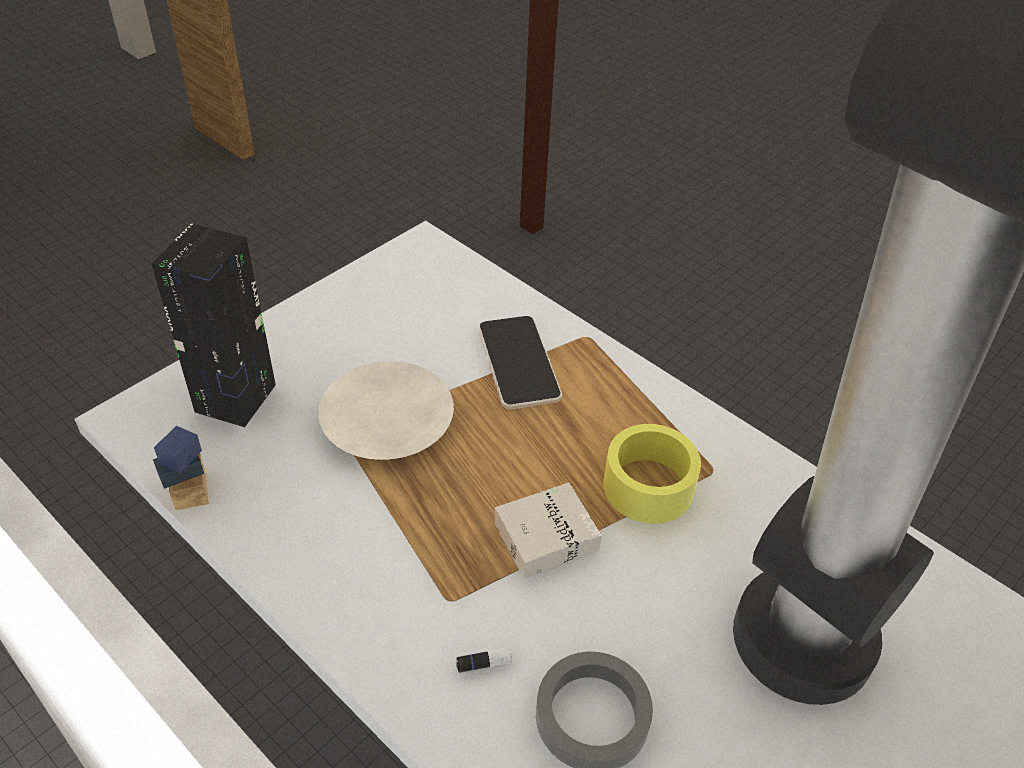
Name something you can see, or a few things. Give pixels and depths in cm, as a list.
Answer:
- battery [483,660]: 90.3 cm
- box [216,322]: 99.7 cm

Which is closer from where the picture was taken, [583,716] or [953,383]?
[953,383]

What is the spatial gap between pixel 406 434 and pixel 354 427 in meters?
0.060

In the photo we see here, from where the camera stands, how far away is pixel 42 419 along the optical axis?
2.061 meters

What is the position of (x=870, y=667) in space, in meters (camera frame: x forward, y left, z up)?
(0.887, -0.323, -0.255)

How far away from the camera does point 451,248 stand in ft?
4.429

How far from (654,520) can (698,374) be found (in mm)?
1231

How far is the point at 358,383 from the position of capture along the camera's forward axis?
3.757 feet

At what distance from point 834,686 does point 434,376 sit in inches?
21.34

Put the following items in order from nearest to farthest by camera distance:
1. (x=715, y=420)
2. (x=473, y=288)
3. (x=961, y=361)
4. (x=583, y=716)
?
(x=961, y=361)
(x=583, y=716)
(x=715, y=420)
(x=473, y=288)

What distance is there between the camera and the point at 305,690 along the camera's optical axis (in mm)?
1656

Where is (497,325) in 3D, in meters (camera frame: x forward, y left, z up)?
(1.227, 0.018, 0.073)

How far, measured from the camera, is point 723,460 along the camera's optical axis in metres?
1.098

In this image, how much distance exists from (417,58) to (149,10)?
38.58 inches

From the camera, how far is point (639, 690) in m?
0.875

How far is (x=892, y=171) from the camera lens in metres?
2.824

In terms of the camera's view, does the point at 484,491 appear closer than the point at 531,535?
No

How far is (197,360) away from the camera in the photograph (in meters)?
1.052
